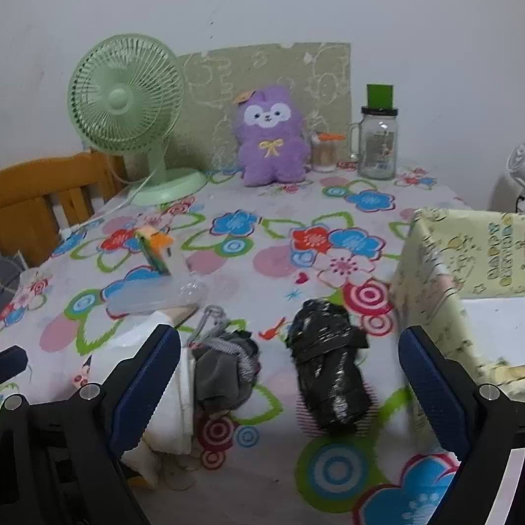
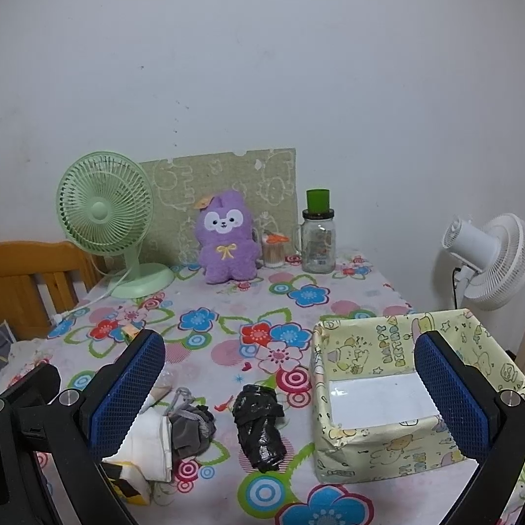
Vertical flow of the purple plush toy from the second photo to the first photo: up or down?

up

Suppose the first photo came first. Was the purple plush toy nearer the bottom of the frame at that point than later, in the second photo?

no

